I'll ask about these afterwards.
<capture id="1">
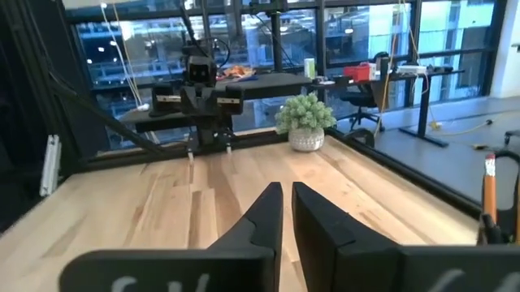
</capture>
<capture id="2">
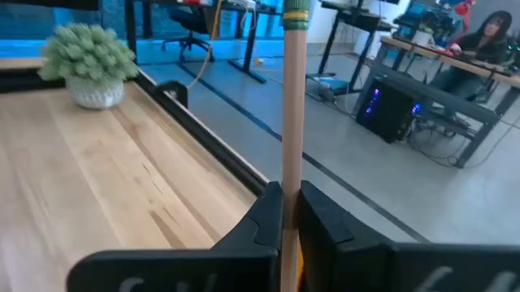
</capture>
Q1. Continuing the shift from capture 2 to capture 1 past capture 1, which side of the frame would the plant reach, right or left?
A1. right

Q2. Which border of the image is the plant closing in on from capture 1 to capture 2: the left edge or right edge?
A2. left edge

